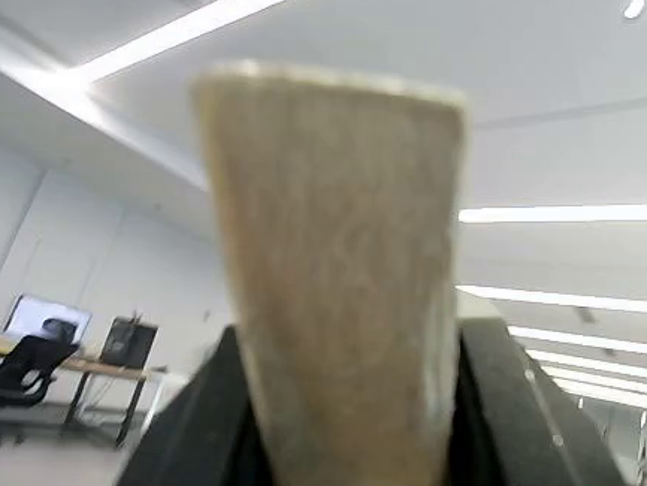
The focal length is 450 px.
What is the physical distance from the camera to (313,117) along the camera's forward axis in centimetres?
5.1

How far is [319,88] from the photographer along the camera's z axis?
0.050m

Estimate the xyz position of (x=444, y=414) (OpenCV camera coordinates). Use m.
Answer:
(0.016, 0.023, 0.059)

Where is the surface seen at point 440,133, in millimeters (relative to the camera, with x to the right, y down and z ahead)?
(13, -12, 52)

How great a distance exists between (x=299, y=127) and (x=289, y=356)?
0.028 m

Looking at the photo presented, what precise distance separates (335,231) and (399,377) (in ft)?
0.069

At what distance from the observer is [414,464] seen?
59 millimetres

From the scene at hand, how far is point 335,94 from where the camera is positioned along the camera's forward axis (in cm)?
5.0

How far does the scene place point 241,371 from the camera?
0.064 metres

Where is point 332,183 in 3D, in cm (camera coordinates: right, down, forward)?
(0.1, -0.7, 5.3)

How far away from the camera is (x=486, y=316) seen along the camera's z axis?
0.068 metres

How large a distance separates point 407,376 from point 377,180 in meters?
0.025

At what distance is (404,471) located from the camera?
0.060 metres

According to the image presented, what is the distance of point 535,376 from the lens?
0.061m

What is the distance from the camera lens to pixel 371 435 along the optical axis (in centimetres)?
5.9

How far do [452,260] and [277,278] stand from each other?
22 millimetres
